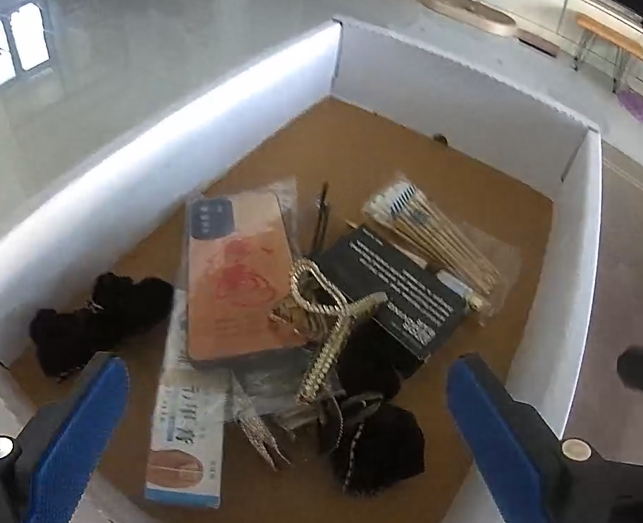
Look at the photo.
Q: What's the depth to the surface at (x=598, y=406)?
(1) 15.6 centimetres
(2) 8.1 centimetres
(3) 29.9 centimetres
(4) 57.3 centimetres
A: 3
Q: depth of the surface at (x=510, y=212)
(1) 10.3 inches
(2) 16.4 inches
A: 2
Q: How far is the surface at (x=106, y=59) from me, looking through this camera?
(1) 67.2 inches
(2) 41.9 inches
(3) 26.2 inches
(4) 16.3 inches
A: 1
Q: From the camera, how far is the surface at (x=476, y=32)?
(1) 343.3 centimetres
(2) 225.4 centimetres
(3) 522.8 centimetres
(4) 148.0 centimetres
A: 2
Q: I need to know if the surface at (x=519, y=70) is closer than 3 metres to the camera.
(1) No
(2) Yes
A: 2
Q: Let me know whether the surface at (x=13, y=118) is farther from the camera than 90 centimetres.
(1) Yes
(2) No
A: 1
